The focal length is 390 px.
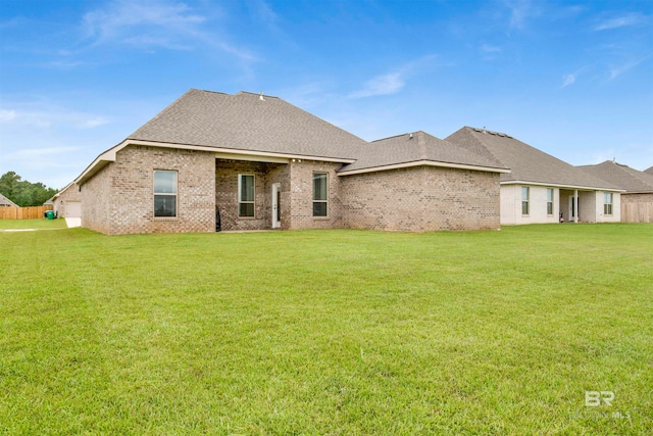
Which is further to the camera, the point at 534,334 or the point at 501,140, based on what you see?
the point at 501,140

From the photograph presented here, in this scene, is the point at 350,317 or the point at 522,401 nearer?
the point at 522,401

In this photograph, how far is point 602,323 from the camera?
3.81m

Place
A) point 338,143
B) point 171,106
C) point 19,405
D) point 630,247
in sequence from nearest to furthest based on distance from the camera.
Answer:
point 19,405, point 630,247, point 171,106, point 338,143

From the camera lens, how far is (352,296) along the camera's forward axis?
477 centimetres

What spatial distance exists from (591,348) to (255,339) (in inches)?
108

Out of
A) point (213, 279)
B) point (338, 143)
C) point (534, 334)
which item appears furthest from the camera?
point (338, 143)

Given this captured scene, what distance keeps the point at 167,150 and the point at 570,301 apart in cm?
1341

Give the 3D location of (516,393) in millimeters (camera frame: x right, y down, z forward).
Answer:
(1176, 1084, 2412)

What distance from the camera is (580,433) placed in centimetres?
204

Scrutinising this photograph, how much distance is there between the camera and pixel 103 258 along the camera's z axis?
7.86 meters

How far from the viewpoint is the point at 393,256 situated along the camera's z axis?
8148 millimetres

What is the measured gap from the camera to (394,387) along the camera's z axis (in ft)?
8.10

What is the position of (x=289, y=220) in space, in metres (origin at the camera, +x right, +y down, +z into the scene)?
(-1.61, 0.09, 16.84)

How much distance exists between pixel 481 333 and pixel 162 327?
287 cm

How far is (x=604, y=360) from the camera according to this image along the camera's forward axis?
292cm

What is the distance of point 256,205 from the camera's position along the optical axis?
18.3m

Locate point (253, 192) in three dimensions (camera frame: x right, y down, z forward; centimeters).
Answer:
(-342, -120, 1831)

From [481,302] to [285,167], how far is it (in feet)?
44.2

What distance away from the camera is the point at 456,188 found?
1599cm

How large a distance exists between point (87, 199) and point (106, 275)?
18121mm

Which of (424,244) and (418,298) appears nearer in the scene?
(418,298)

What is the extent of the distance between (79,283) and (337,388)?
4.61m
